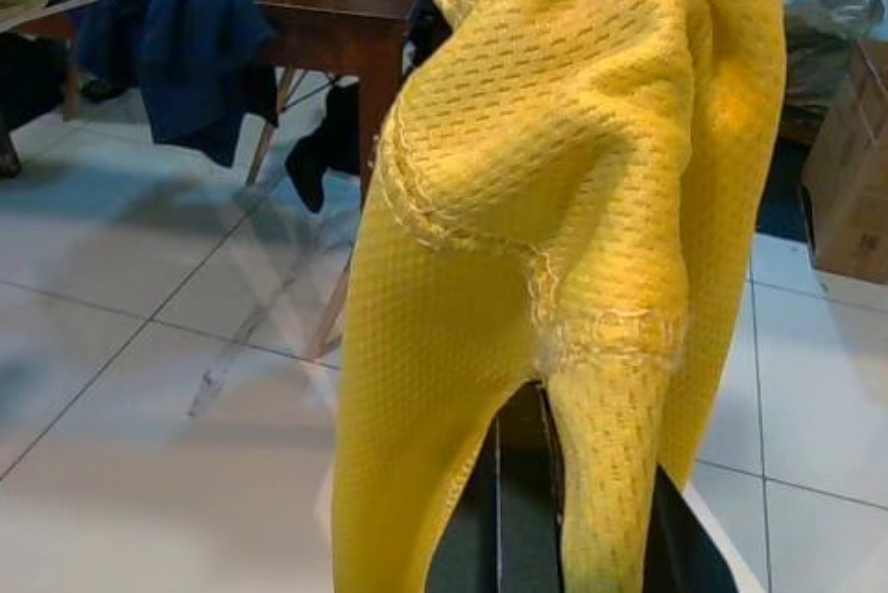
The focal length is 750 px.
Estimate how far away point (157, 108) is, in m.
0.84
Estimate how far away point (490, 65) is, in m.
0.09
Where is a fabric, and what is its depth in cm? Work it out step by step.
Position in the image: (181, 37)
Endpoints: (78, 59), (252, 59)
Size in the image = 252 - 78 = 174 px
True size ≈ 18.8 cm
Depth = focal length * true size / size in the image = 750 * 18.8 / 174 = 81.0 cm
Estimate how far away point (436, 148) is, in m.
0.09
